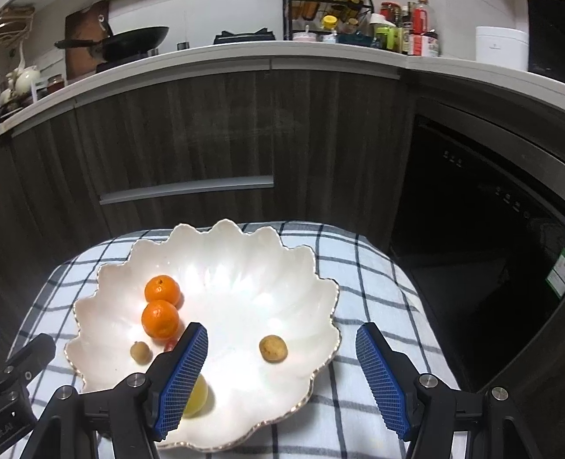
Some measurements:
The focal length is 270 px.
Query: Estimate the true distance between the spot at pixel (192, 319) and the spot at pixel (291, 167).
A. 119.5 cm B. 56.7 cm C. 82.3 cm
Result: B
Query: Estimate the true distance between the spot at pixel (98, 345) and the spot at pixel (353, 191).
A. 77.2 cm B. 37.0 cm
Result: A
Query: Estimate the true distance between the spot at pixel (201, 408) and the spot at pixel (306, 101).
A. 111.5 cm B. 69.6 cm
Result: B
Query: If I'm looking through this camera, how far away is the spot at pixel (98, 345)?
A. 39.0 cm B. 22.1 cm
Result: B
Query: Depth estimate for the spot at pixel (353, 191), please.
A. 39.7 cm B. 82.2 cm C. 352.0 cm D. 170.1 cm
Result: B
